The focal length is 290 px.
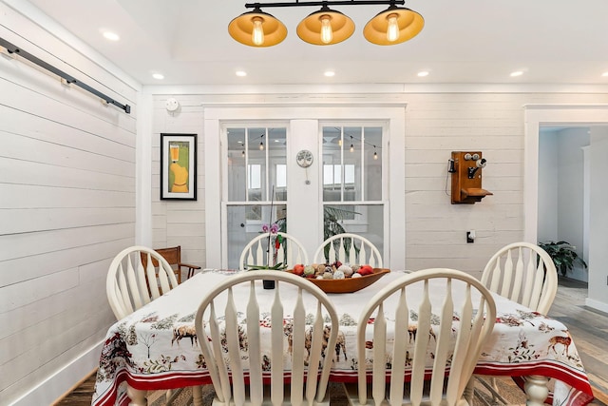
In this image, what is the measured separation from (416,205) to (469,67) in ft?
4.28

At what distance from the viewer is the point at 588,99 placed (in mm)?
2922

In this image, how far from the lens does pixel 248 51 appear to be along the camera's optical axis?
2365 millimetres

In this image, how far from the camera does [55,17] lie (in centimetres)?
185

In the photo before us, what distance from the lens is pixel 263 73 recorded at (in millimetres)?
2641

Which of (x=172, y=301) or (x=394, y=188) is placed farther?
(x=394, y=188)

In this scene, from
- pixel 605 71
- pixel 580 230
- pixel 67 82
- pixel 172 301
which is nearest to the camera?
pixel 172 301

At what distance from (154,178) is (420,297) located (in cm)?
261

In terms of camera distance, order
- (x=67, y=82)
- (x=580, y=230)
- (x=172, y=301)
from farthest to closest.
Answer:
(x=580, y=230), (x=67, y=82), (x=172, y=301)

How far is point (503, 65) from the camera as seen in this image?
99.3 inches

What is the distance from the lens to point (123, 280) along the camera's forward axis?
1.53 metres

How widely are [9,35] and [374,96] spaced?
266 centimetres

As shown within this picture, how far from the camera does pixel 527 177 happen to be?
2881mm

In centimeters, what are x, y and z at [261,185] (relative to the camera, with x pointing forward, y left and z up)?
(303, 44, 18)

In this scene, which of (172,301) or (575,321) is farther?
(575,321)

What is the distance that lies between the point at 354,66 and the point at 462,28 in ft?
2.78

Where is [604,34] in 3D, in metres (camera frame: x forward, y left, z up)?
(2.25, -2.31, 1.29)

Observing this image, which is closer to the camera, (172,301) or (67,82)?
(172,301)

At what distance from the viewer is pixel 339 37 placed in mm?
1485

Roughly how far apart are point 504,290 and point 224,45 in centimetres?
262

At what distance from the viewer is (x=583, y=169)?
15.7 ft

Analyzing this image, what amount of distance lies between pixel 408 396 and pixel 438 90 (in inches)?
106

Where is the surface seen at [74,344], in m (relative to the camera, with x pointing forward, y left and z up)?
(2.09, 1.64, -1.01)
